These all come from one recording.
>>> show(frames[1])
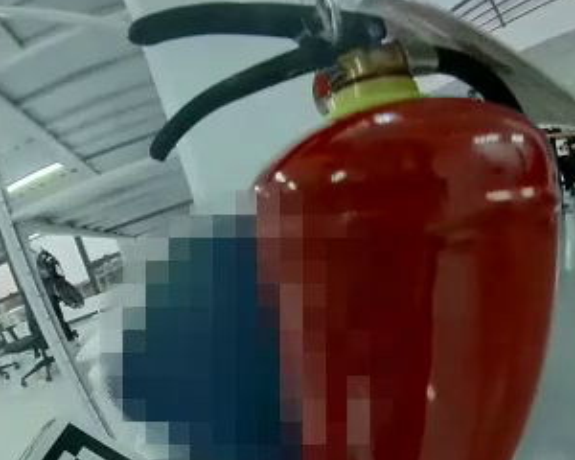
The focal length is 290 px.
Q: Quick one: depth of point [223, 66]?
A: 0.453 meters.
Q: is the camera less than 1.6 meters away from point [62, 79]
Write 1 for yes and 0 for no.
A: 1
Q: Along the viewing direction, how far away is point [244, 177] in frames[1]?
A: 0.460 meters.
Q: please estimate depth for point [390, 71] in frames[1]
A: 0.112 meters.
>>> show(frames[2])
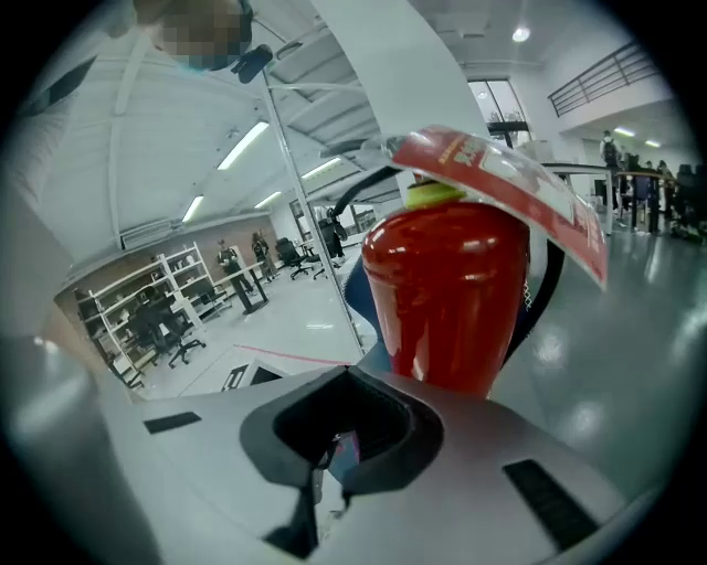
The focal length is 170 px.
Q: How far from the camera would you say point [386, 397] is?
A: 0.071 meters.
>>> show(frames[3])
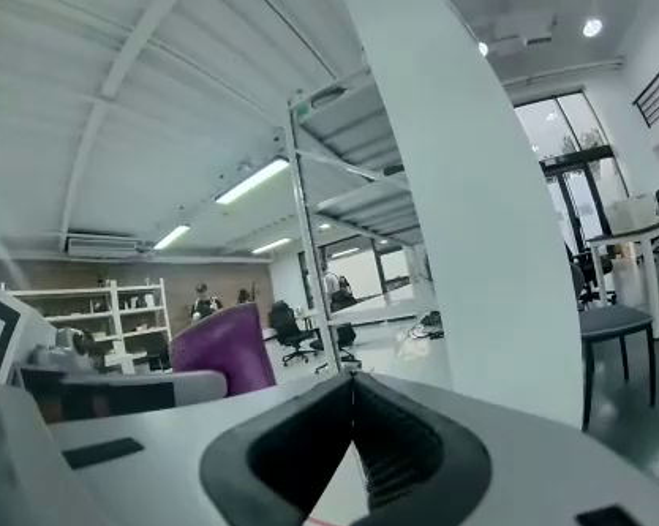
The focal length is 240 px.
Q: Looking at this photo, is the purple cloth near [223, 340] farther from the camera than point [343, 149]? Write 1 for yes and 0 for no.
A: 0
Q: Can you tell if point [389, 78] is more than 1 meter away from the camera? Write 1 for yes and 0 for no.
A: 0
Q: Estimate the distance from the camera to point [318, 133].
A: 1.085 meters.
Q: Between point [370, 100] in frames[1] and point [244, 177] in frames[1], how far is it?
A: 0.358 meters.
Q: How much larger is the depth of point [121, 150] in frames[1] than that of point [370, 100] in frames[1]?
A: 1.380 meters.
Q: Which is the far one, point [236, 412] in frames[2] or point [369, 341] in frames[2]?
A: Point [369, 341] in frames[2].
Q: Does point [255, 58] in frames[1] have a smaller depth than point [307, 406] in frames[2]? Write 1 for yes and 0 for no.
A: 0
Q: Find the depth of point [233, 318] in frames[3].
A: 0.182 meters.
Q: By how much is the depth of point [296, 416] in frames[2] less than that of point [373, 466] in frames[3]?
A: 0.023 meters.
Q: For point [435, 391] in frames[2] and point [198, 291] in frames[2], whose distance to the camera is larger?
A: Point [198, 291] in frames[2].
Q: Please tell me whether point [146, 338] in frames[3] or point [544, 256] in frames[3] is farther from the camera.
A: Point [146, 338] in frames[3].
